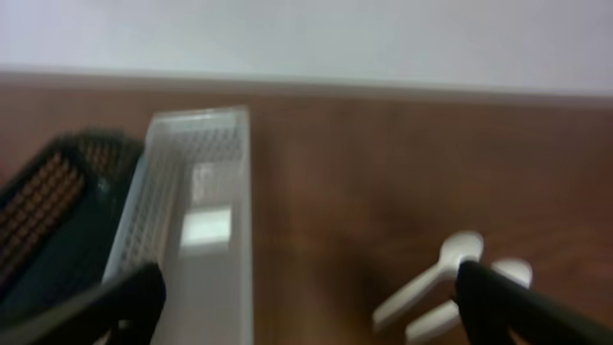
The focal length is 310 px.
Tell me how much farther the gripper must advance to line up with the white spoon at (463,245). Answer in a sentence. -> In the gripper's forward direction, the gap from the tips to the white spoon at (463,245) measures 22.6 cm.
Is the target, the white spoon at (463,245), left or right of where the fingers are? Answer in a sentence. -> In this image, the white spoon at (463,245) sits on the gripper's right.
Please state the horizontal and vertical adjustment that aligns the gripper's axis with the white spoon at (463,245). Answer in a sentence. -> To line the gripper up with the white spoon at (463,245) in its own frame, it should move 18.7 cm to the right and 16.1 cm down.
